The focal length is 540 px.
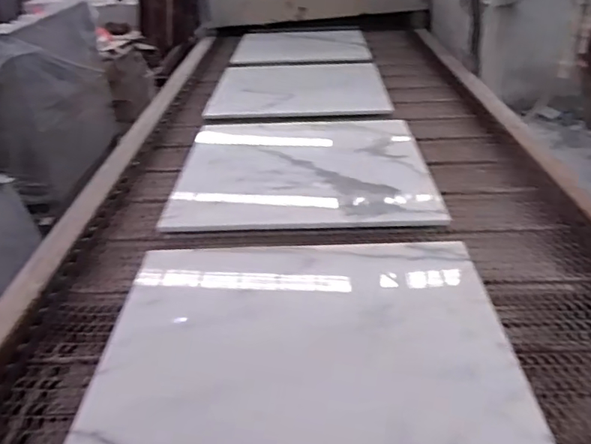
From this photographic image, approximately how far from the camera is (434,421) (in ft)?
1.689

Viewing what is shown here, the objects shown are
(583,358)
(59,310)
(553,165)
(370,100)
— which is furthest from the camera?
(370,100)

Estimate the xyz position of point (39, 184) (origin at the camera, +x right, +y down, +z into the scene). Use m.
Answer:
(-0.944, -0.137, 1.981)

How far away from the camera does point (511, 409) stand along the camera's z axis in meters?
0.521

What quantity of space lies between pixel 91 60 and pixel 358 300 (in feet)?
6.989

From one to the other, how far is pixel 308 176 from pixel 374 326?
383 mm

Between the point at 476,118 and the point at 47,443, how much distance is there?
1.036 meters

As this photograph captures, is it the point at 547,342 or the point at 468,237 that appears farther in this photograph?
the point at 468,237

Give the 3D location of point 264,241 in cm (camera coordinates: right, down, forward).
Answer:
(-4.7, 2.9, 82.0)

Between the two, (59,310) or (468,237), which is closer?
(59,310)

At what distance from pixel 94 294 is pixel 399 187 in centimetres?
50.3

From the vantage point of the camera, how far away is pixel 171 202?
866 millimetres

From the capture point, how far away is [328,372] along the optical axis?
0.580 m

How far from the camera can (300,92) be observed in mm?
1432

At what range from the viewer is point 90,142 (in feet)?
7.239

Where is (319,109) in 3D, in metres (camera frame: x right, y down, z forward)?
(0.060, -0.278, 1.322)

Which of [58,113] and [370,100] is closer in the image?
[370,100]

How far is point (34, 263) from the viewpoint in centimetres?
75.9

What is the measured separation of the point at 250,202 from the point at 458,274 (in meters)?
0.351

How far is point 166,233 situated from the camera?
2.773 feet

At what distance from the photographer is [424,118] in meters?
1.248

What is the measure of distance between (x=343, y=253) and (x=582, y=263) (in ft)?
1.067

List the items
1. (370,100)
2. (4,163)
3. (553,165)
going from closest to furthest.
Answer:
(553,165)
(370,100)
(4,163)
